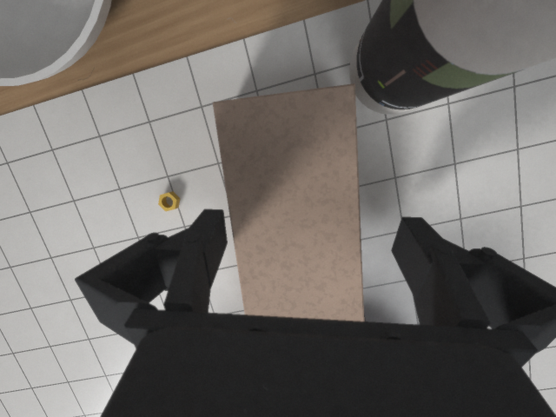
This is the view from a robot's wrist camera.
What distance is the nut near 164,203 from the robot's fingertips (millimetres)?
83 mm.

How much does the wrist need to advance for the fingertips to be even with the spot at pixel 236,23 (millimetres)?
55 mm.

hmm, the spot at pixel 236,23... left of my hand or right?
Left.

